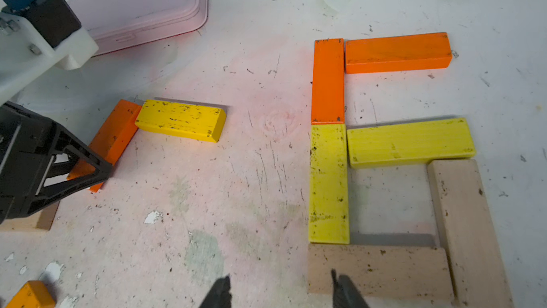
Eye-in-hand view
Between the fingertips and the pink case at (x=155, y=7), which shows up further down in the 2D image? the fingertips
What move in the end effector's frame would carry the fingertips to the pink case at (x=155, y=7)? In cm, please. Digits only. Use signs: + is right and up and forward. -14.6, 7.0, 28.7
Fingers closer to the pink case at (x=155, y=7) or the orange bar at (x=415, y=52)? orange bar
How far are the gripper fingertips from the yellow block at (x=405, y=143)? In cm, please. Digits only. 16.0
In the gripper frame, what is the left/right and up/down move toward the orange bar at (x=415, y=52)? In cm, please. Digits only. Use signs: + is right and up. 12.6, 4.1
